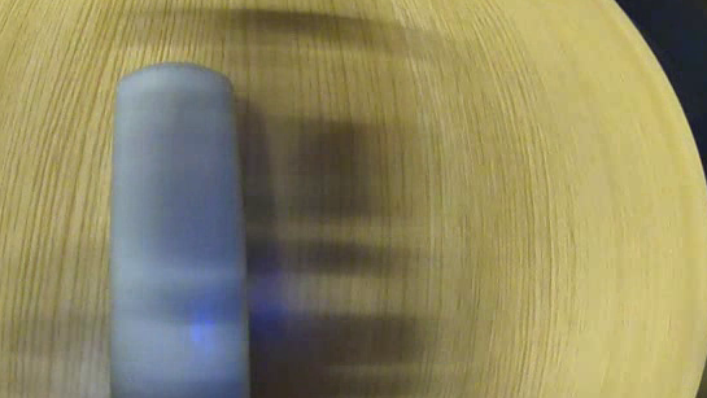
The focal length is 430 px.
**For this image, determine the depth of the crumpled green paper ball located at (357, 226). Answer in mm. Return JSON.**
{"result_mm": null}

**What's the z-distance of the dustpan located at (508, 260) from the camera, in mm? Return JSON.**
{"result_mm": null}

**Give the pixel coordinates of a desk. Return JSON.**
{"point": [436, 170]}

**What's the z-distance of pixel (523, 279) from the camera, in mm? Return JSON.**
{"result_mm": 187}

